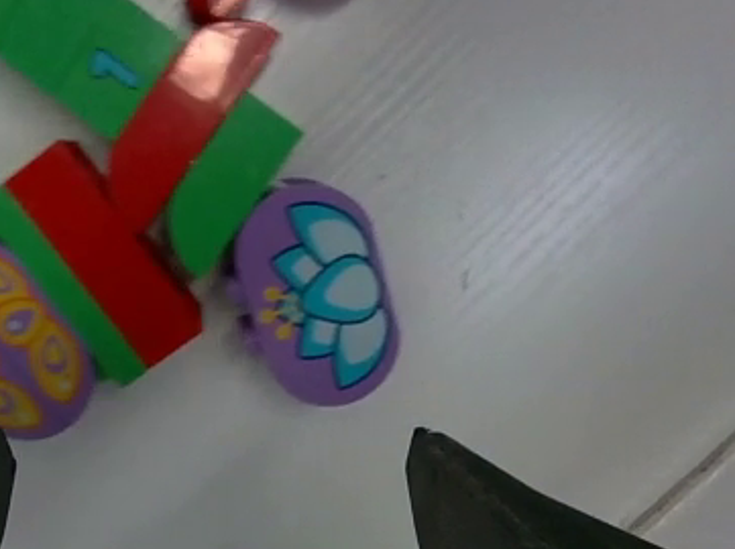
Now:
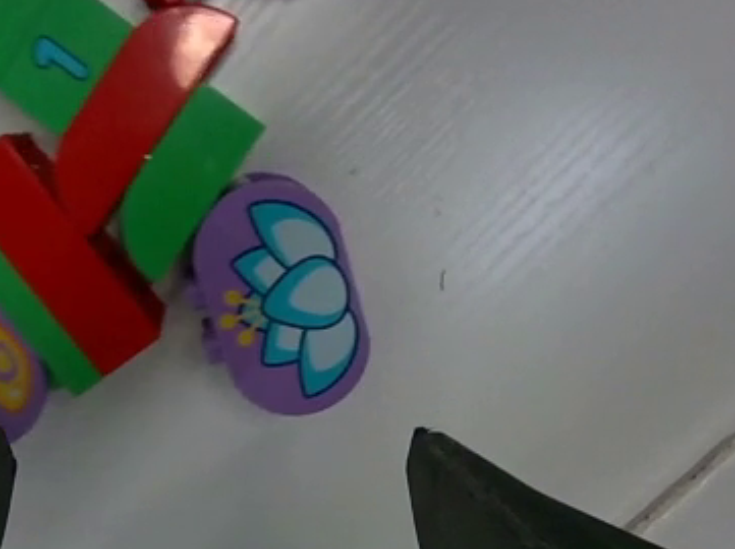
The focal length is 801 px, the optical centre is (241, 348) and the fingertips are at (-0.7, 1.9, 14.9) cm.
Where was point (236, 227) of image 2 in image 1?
[276, 226]
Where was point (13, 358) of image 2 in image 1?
[63, 351]
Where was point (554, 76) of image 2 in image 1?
[570, 88]
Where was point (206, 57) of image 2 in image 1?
[250, 68]
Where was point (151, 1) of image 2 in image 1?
[197, 16]
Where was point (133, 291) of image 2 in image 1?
[177, 288]
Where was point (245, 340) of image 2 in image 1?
[283, 334]
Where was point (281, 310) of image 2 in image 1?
[318, 305]
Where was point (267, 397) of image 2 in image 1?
[303, 388]
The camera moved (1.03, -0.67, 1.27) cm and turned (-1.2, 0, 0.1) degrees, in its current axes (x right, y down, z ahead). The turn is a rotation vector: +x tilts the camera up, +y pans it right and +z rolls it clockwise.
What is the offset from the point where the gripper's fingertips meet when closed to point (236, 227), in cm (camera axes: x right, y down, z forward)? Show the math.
In image 1: (276, 226)
Lens distortion: small
With the camera's turn undone = (276, 226) rotated by (1.2, 0, -0.1) degrees = (276, 209)
Disparity in x = 276 − 236 = 40 px
Pixels from centre = 276 − 241 = 35 px
Depth = (focal length × move right − pixels from centre × move ahead) ÷ disparity = (801 × 1.03 − 35 × 1.27) ÷ 40 = (825.03 − 44.45) ÷ 40 = 780.58 ÷ 40 = 19.5 cm
Right of the camera = (x − centre x) × depth ÷ focal length = (236 − 241) × 19.5 ÷ 801 = -0.1 cm
Down from the camera = (y − centre y) × depth ÷ focal length = (227 − 348) × 19.5 ÷ 801 = -2.9 cm
Offset = (right, down, depth) − fingertips = (-0.1, -2.9, 19.5) − (-0.7, 1.9, 14.9) = (0.6, -4.8, 4.6) cm
Between the fingers? no
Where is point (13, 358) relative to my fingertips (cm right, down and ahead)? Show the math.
In image 1: (63, 351)
Lens distortion: small
With the camera's turn undone = (63, 351) rotated by (1.2, 0, -0.1) degrees = (63, 335)
Disparity in x = 63 − 13 = 50 px
Pixels from centre = 63 − 241 = -178 px
Depth = (focal length × move right − pixels from centre × move ahead) ÷ disparity = (801 × 1.03 − (-178) × 1.27) ÷ 50 = (825.03 − (-226.06)) ÷ 50 = 1051.09 ÷ 50 = 21.0 cm
Right of the camera = (x − centre x) × depth ÷ focal length = (13 − 241) × 21.0 ÷ 801 = -6.0 cm
Down from the camera = (y − centre y) × depth ÷ focal length = (358 − 348) × 21.0 ÷ 801 = 0.3 cm
Offset = (right, down, depth) − fingertips = (-6.0, 0.3, 21.0) − (-0.7, 1.9, 14.9) = (-5.3, -1.6, 6.1) cm
Between the fingers? no
